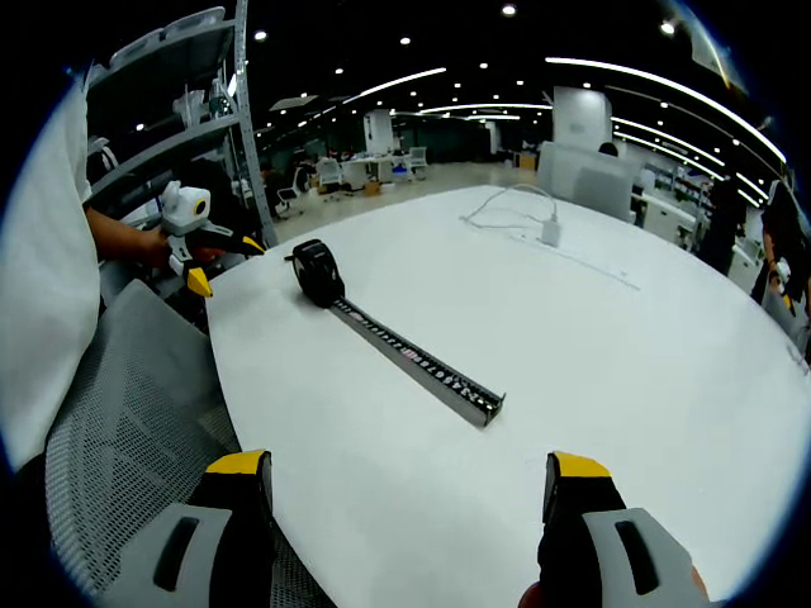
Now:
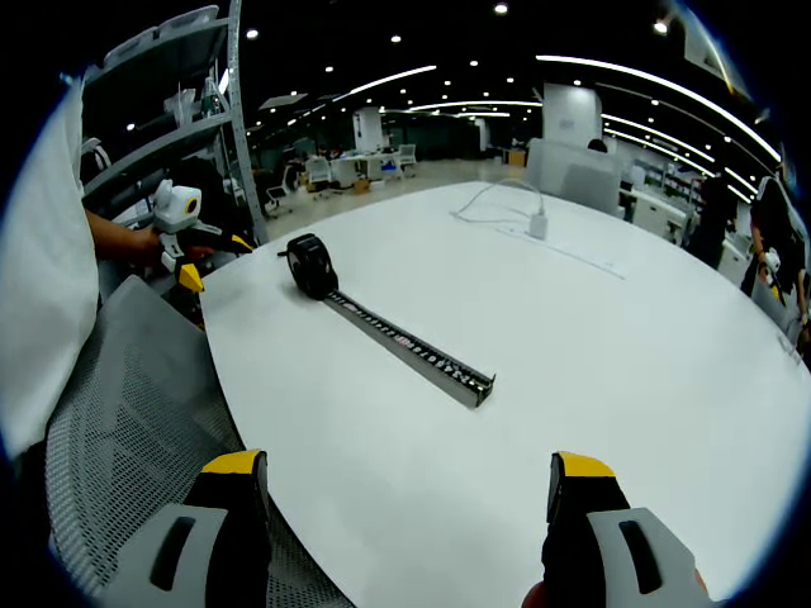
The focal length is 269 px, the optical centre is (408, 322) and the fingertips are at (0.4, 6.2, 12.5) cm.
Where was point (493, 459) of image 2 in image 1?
[500, 480]
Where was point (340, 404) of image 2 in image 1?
[343, 418]
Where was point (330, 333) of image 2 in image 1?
[335, 343]
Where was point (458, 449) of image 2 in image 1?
[464, 469]
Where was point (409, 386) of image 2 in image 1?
[416, 401]
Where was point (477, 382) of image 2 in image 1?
[486, 400]
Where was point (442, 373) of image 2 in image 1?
[450, 389]
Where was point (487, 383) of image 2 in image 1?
[496, 401]
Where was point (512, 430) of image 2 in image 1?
[520, 450]
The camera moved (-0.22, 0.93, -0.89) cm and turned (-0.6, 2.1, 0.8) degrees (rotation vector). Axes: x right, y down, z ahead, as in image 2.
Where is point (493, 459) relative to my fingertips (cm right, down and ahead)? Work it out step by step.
Match in image 1: (500, 480)
Lens distortion: too large to triangulate
Depth ≈ 17.6 cm
Right of the camera ≈ 6.4 cm
Down from the camera ≈ 10.2 cm
From the fingertips = (right, down, depth) − fingertips = (6.4, 10.2, 17.6) − (0.4, 6.2, 12.5) = (6.0, 4.0, 5.1) cm
Would closing now pinch that exact spot? no
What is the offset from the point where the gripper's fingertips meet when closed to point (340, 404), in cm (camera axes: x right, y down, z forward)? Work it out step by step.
Match in image 1: (343, 418)
Lens distortion: too large to triangulate
Depth ≈ 22.4 cm
Right of the camera ≈ -6.0 cm
Down from the camera ≈ 7.2 cm
From the fingertips = (right, down, depth) − fingertips = (-6.0, 7.2, 22.4) − (0.4, 6.2, 12.5) = (-6.4, 1.0, 9.9) cm
Would closing now pinch that exact spot? no
